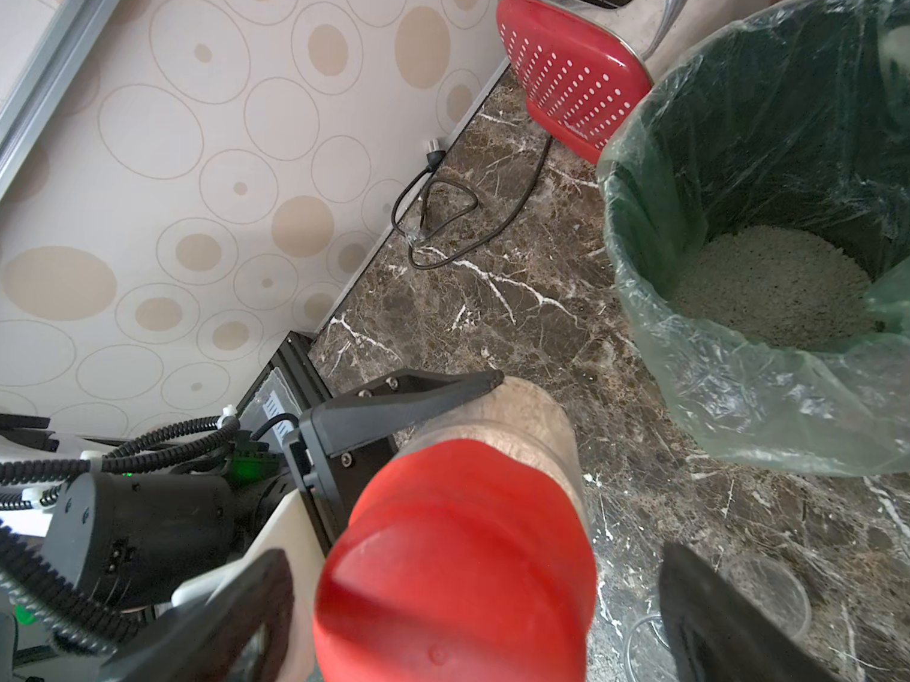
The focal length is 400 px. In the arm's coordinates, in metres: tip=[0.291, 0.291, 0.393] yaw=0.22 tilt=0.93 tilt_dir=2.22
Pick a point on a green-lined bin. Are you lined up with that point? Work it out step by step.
Green-lined bin: at (711, 380)
Where the gripper would land if it went straight down: (477, 568)
Error right in the picture ≈ 0.059 m
Error up in the picture ≈ 0.069 m
Picture right, in the arm's axes = (cos(yaw), sin(yaw)) = (cos(0.22), sin(0.22)) = (0.976, 0.218)
Picture up, in the arm's axes = (-sin(yaw), cos(yaw)) = (-0.218, 0.976)
Move = error right × picture right + error up × picture up = 0.059 × (0.976, 0.218) + 0.069 × (-0.218, 0.976) = (0.043, 0.080) m
New position = tip + move = (0.291, 0.291) + (0.043, 0.080) = (0.334, 0.371) m
Length of the move = √(0.043² + 0.080²) = 0.091 m
Lined up (within 0.02 m)? 0.091 ≥ 0.02, so no
